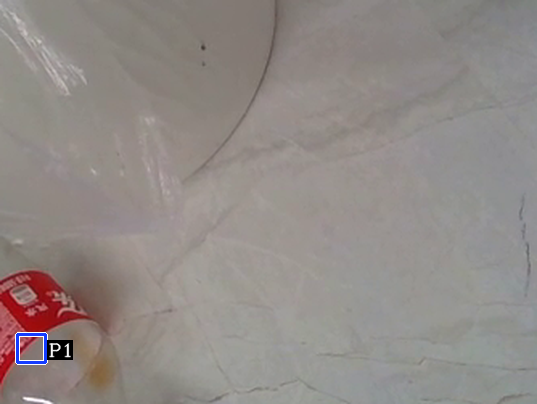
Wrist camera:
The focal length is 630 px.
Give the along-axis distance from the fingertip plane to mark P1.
17.0 centimeters

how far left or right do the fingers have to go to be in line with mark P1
Left 10.8 centimeters

